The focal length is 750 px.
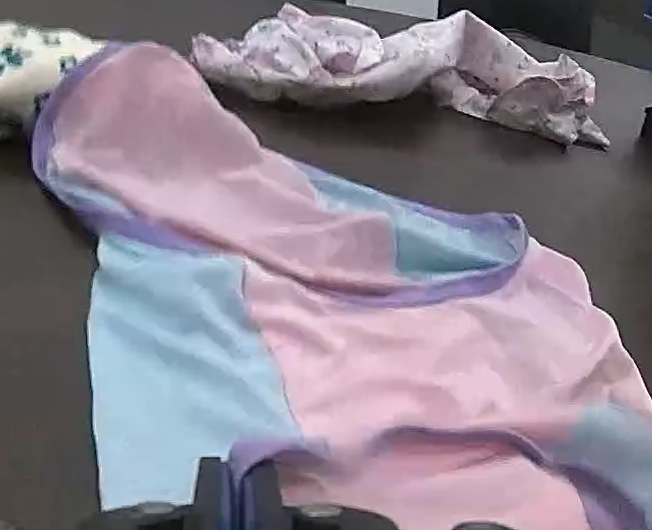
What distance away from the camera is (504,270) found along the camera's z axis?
0.382 meters

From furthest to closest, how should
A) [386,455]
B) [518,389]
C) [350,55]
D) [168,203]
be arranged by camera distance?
[350,55] > [168,203] > [518,389] > [386,455]

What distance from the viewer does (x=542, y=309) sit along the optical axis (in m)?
0.364

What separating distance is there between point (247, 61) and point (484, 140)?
224mm

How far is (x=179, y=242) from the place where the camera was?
13.50 inches

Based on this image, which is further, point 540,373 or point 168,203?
point 168,203

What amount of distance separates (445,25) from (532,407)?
0.481 m

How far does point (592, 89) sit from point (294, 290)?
51.7 cm

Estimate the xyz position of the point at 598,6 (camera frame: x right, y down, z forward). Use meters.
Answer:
(1.236, -1.148, 3.017)

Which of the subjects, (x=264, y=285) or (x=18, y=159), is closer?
(x=264, y=285)

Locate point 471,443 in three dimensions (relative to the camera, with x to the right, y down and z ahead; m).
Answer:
(0.053, 0.063, 0.258)

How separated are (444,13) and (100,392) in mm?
1641

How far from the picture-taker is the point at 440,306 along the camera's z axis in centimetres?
35.1

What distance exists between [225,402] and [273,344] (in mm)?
43

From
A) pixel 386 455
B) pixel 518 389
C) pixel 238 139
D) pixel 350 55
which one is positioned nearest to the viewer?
pixel 386 455

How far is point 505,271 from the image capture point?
1.252 feet

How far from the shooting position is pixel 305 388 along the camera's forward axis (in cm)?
28.1

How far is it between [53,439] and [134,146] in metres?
0.224

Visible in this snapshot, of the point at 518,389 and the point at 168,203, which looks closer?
the point at 518,389

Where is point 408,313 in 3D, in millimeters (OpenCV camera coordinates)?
(38, 22, 340)

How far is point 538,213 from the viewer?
20.58 inches

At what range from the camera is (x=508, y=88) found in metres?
0.694

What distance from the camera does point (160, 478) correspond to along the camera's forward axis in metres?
0.225
